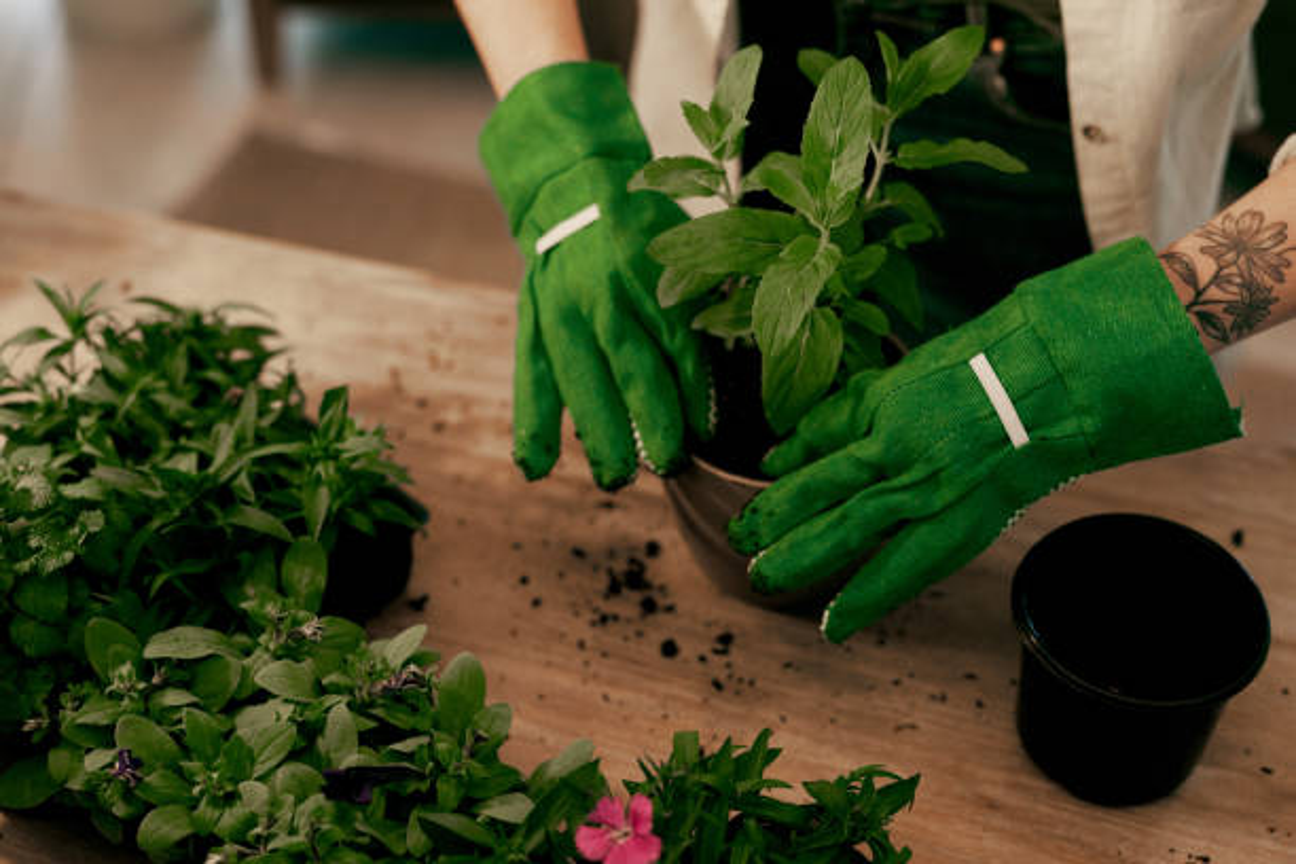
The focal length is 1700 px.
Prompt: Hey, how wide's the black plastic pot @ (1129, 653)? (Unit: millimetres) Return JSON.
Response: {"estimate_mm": 111}

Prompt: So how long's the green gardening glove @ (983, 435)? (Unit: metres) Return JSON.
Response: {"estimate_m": 0.233}

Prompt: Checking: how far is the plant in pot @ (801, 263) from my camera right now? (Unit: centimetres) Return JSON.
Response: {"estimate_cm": 75.0}

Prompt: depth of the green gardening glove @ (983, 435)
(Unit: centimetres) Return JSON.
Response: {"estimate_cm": 78.7}

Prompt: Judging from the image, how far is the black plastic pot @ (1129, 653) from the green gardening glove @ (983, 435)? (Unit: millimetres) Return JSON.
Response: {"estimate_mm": 126}

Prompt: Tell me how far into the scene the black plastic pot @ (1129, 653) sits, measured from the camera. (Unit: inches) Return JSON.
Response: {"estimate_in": 31.4}

